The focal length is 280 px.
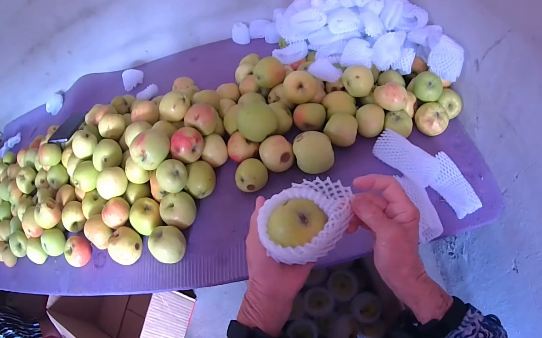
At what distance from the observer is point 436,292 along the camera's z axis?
0.24m

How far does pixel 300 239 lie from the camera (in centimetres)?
28.3

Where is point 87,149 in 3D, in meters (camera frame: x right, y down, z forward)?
(-0.404, -0.046, 0.523)

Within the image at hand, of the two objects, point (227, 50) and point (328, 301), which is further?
point (227, 50)

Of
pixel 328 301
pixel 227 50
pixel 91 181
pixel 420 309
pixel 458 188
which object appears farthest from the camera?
pixel 227 50

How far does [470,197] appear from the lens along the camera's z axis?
0.39m

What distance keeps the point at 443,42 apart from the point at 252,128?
399 millimetres

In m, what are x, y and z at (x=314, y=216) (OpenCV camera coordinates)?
(0.044, 0.049, 0.288)

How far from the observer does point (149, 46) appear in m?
0.90

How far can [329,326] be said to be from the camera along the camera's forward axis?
636 mm

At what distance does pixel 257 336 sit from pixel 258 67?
0.51 metres

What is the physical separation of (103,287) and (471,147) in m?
0.80

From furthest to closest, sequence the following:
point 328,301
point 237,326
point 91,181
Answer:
point 328,301
point 91,181
point 237,326

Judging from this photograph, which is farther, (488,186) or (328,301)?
(328,301)

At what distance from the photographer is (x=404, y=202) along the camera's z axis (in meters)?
0.28

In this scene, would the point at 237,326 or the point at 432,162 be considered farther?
the point at 432,162

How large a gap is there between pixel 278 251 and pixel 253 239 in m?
0.05

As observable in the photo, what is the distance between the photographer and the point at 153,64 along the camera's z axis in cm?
93.4

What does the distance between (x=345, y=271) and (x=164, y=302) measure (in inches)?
18.69

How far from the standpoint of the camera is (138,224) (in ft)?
1.52

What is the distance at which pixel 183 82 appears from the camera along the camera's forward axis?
2.247ft

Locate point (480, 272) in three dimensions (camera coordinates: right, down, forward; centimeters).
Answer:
(48.9, 24.4, 50.0)

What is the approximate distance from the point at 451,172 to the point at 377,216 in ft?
0.83
